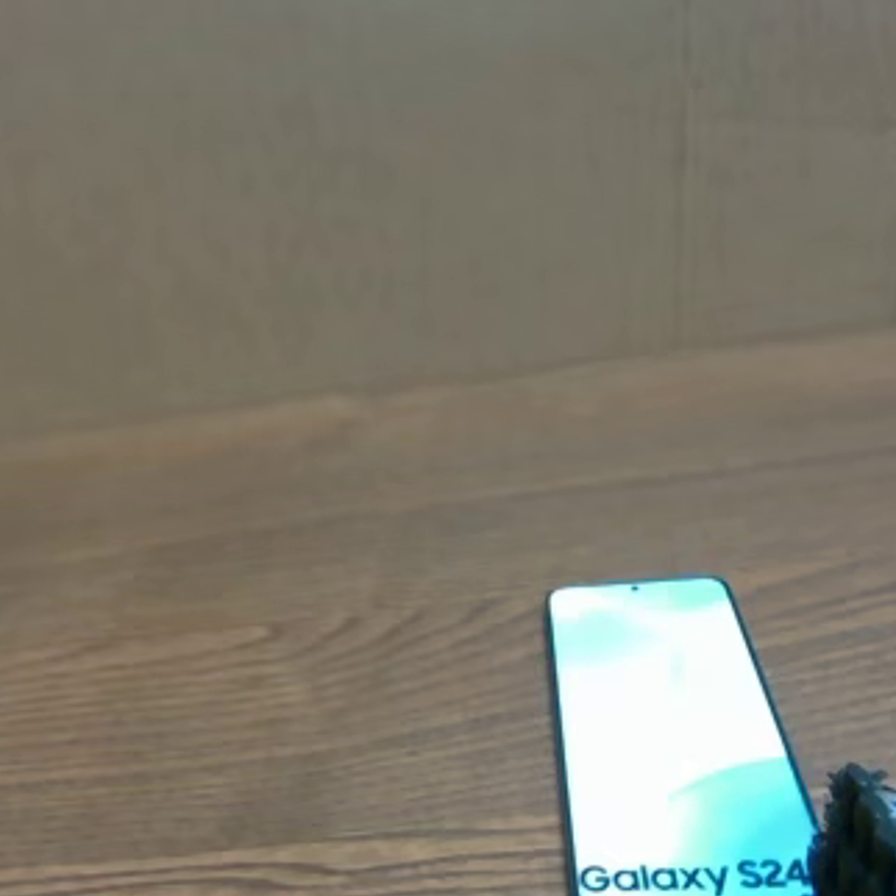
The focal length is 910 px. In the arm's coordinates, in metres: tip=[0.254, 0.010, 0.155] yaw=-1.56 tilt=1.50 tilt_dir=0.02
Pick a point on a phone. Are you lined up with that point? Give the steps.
Phone: pixel (688, 811)
Going straight down, the gripper lands: below the picture
Offset right in the picture ≈ 0.072 m
Offset up in the picture ≈ 0.129 m
Picture right, in the arm's axes = (cos(yaw), sin(yaw)) = (cos(-1.56), sin(-1.56)) = (0.011, -1.000)
Picture up, in the arm's axes = (-sin(yaw), cos(yaw)) = (1.000, 0.011)
Move = offset right × picture right + offset up × picture up = 0.072 × (0.011, -1.000) + 0.129 × (1.000, 0.011) = (0.130, -0.071) m
Target = tip + move = (0.254, 0.010) + (0.130, -0.071) = (0.384, -0.061) m
Length of the move = √(0.130² + (-0.071)²) = 0.148 m
Lined up (within 0.02 m)? 0.148 ≥ 0.02, so no
